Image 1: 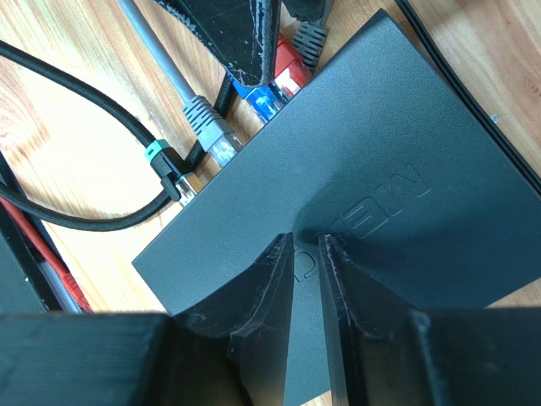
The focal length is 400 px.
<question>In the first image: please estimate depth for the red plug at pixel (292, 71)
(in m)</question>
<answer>0.149 meters</answer>
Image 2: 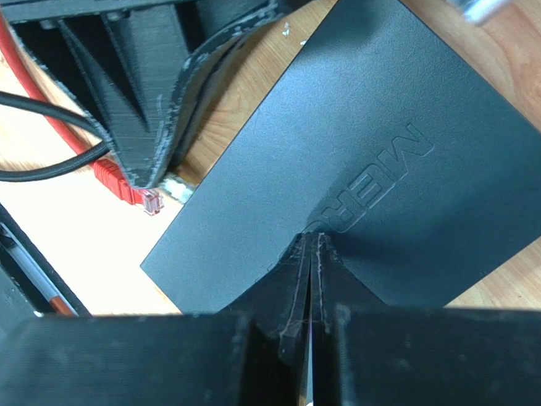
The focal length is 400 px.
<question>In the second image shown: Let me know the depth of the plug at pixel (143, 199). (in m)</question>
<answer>0.211 meters</answer>
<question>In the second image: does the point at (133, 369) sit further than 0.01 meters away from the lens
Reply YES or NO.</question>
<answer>YES</answer>
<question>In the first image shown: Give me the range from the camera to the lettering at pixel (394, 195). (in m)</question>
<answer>0.133 meters</answer>
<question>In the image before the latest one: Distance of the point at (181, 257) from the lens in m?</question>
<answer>0.183 meters</answer>
